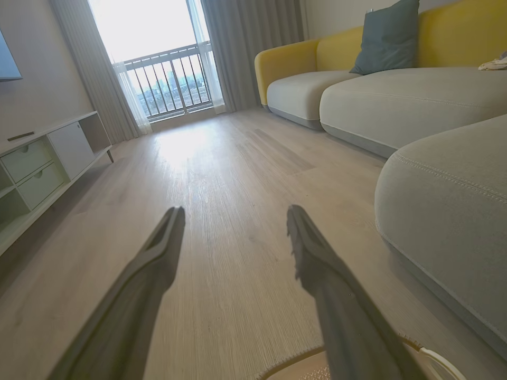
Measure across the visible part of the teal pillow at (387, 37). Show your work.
Physical size ~ 35.0 cm
Edge pixels: (362, 37), (418, 37)
Apparent size = 418 - 362 = 56 px
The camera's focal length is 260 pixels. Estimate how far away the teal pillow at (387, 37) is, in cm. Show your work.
Distance = focal length * physical size / apparent size = 260 * 35.0 / 56 = 162.5 cm
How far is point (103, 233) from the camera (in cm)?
126.3
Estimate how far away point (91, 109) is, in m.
3.065
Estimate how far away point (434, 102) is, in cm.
91.1
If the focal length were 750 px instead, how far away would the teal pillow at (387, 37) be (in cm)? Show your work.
Distance = focal length * physical size / apparent size = 750 * 35.0 / 56 = 468.8 cm
